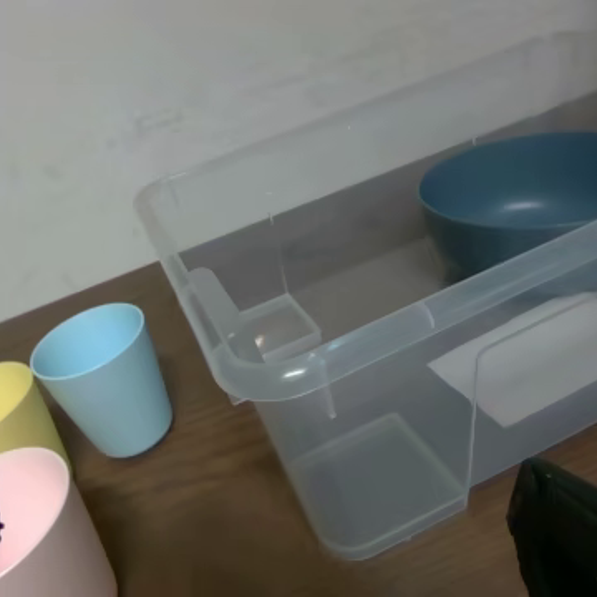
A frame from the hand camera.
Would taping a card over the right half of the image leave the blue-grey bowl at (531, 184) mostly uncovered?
No.
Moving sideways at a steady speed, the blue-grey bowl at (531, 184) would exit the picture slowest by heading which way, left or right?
Left.
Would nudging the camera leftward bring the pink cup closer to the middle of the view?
Yes.
